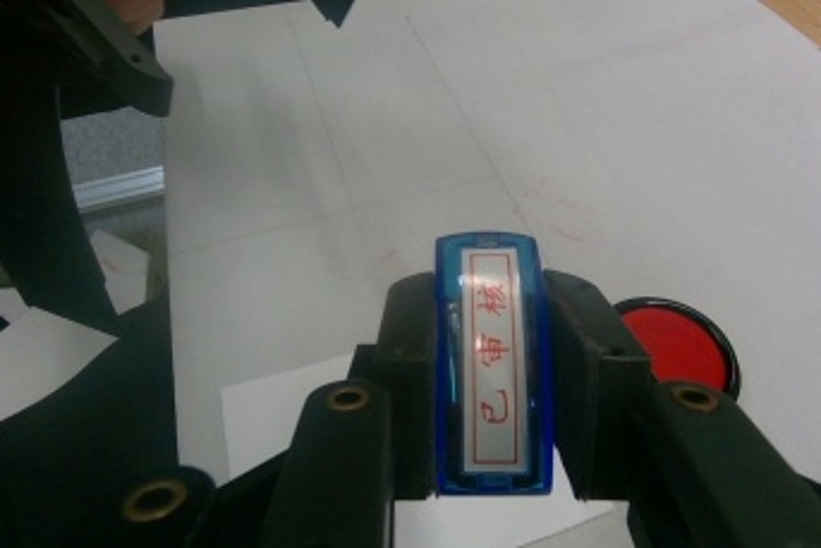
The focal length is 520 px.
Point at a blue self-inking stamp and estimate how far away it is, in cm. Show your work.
Location: (494, 360)
Opposite edges: (494, 233), (494, 494)
Span in pixels = 494 − 233 = 261 px
True span ≈ 4.5 cm
Distance = focal length × true span ÷ span in pixels = 520 × 4.5 ÷ 261 = 9.0 cm
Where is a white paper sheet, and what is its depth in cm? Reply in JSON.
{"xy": [41, 348], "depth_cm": 28.5}
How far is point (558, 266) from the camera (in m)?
0.287
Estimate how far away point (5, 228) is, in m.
0.392
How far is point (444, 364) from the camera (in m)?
0.086
